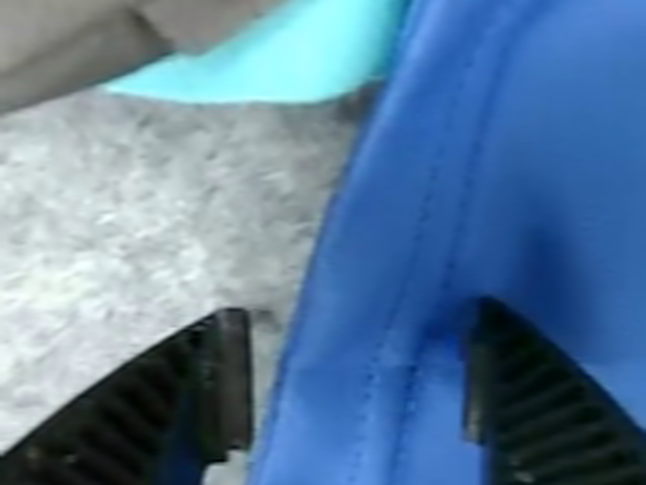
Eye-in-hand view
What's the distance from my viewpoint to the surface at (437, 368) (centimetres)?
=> The camera sees the surface at (437, 368) at a depth of 13.1 cm.
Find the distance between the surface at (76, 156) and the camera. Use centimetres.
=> Looking through the camera, the surface at (76, 156) is about 11.3 cm away.
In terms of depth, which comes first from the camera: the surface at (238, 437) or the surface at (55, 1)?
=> In the depth comparison of the surface at (238, 437) and the surface at (55, 1), the closer one is the surface at (55, 1).
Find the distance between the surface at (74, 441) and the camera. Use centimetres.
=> In camera coordinates, the surface at (74, 441) has a depth of 10.0 cm.
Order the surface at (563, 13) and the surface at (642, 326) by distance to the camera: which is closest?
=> Of the surface at (563, 13) and the surface at (642, 326), the one in front from the camera's view is the surface at (563, 13).
